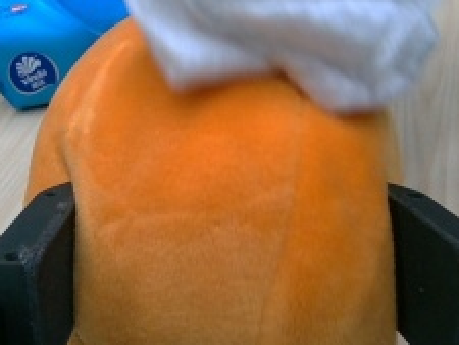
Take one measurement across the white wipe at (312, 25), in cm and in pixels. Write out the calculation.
Actual span ≈ 5.5 cm
Edge pixels: (130, 7), (434, 38)
Apparent span = sqrt((434 - 130)^2 + (38 - 7)^2) = 306 px
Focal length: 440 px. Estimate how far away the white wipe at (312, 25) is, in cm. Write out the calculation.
Distance = focal length * actual span / apparent span = 440 * 5.5 / 306 = 7.9 cm
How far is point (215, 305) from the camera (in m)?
0.069
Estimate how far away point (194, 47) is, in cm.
7.8
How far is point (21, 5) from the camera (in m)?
0.289
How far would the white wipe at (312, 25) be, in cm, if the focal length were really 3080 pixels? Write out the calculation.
Distance = focal length * actual span / apparent span = 3080 * 5.5 / 306 = 55.4 cm
